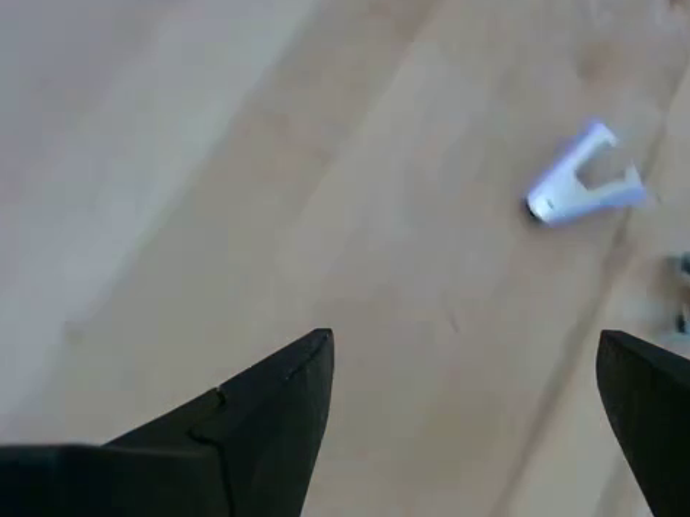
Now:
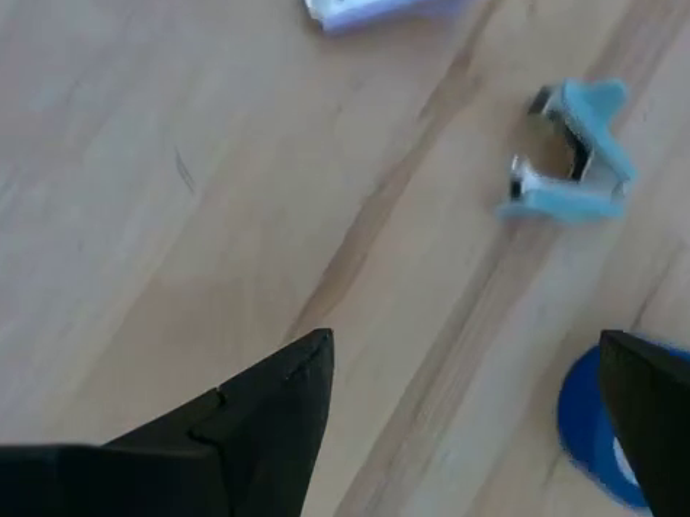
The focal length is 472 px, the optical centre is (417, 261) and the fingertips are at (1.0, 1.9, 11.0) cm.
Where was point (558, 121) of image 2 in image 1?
out of view
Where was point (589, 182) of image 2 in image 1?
out of view
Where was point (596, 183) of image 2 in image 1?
out of view
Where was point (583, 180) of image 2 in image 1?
out of view
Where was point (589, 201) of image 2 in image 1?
out of view
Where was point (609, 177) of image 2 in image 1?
out of view
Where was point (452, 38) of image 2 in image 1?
[611, 222]
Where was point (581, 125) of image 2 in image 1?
out of view
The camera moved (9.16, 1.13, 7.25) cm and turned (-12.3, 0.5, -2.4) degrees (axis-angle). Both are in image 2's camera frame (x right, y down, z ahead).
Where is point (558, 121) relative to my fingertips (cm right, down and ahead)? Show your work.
Match in image 1: out of view, so can't triangulate
Depth by eye ≈ 16.6 cm
Right of the camera = (x - centre x) × depth / focal length = (558 - 417) × 16.6 / 472 = 5.0 cm
Down from the camera = (y - centre y) × depth / focal length = (121 - 261) × 16.6 / 472 = -4.9 cm
Offset = (right, down, depth) - fingertips = (5.0, -4.9, 16.6) - (1.0, 1.9, 11.0) = (4.0, -6.8, 5.6) cm
Is that point where the fingertips would close? no
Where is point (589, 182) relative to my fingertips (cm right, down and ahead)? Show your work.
Match in image 1: out of view, so can't triangulate
Depth by eye ≈ 17.0 cm
Right of the camera = (x - centre x) × depth / focal length = (589 - 417) × 17.0 / 472 = 6.2 cm
Down from the camera = (y - centre y) × depth / focal length = (182 - 261) × 17.0 / 472 = -2.8 cm
Offset = (right, down, depth) - fingertips = (6.2, -2.8, 17.0) - (1.0, 1.9, 11.0) = (5.2, -4.7, 6.0) cm
Is that point where the fingertips would close? no
